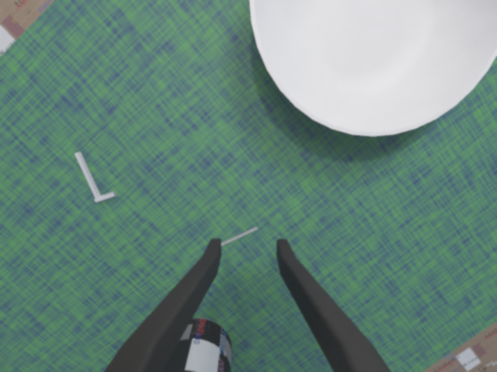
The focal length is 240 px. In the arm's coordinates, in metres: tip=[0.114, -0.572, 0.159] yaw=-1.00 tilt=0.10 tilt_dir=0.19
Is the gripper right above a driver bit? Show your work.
Driver bit: at (238, 235)
Going straight down, the gripper lands at: (246, 212)
Error right in the image ≈ -0.007 m
Error up in the image ≈ -0.024 m
Image right, in the arm's axes = (cos(yaw), sin(yaw)) = (cos(-1.00), sin(-1.00)) = (0.540, -0.841)
Image up, in the arm's axes = (-sin(yaw), cos(yaw)) = (0.841, 0.540)
Move = error right × image right + error up × image up = -0.007 × (0.540, -0.841) + (-0.024) × (0.841, 0.540) = (-0.024, -0.007) m
Goal = tip + move = (0.114, -0.572) + (-0.024, -0.007) = (0.090, -0.579) m
Distance to move = √((-0.024)² + (-0.007)²) = 0.025 m
Lined up (within 0.02 m)? 0.025 ≥ 0.02, so no
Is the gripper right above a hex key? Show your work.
Hex key: at (92, 181)
Going straight down, the gripper lands at: (246, 212)
Error right in the image ≈ -0.143 m
Error up in the image ≈ 0.030 m
Image right, in the arm's axes = (cos(yaw), sin(yaw)) = (cos(-1.00), sin(-1.00)) = (0.540, -0.841)
Image up, in the arm's axes = (-sin(yaw), cos(yaw)) = (0.841, 0.540)
Move = error right × image right + error up × image up = -0.143 × (0.540, -0.841) + 0.030 × (0.841, 0.540) = (-0.052, 0.136) m
Goal = tip + move = (0.114, -0.572) + (-0.052, 0.136) = (0.062, -0.436) m
Distance to move = √((-0.052)² + 0.136²) = 0.146 m
Lined up (within 0.02 m)? 0.146 ≥ 0.02, so no
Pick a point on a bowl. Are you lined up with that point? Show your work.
Bowl: at (375, 57)
Going straight down, the gripper lands at: (246, 212)
Error right in the image ≈ 0.112 m
Error up in the image ≈ 0.142 m
Image right, in the arm's axes = (cos(yaw), sin(yaw)) = (cos(-1.00), sin(-1.00)) = (0.540, -0.841)
Image up, in the arm's axes = (-sin(yaw), cos(yaw)) = (0.841, 0.540)
Move = error right × image right + error up × image up = 0.112 × (0.540, -0.841) + 0.142 × (0.841, 0.540) = (0.180, -0.018) m
Goal = tip + move = (0.114, -0.572) + (0.180, -0.018) = (0.294, -0.590) m
Distance to move = √(0.180² + (-0.018)²) = 0.181 m
Lined up (within 0.02 m)? 0.181 ≥ 0.02, so no
